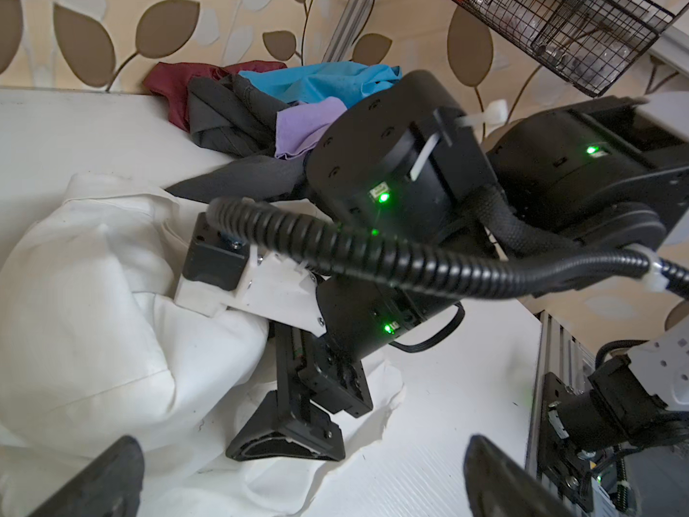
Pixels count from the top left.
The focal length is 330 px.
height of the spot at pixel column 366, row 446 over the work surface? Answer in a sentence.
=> Its height is 0.0 centimetres.
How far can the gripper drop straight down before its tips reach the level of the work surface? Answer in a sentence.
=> The tips are 17.9 centimetres up.
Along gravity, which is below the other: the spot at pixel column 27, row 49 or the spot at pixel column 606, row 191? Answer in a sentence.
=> The spot at pixel column 27, row 49 is lower.
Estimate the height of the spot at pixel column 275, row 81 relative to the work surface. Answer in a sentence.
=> It's 8.8 centimetres up.
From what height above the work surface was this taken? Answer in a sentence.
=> The camera is at 27.1 centimetres.
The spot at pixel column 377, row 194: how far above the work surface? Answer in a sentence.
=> It's 21.1 centimetres up.
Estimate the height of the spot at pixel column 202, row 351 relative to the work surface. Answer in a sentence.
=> It's 10.4 centimetres up.
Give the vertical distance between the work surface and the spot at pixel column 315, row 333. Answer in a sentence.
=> It's 12.0 centimetres up.
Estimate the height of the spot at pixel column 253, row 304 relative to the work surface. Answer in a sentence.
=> Its height is 12.4 centimetres.
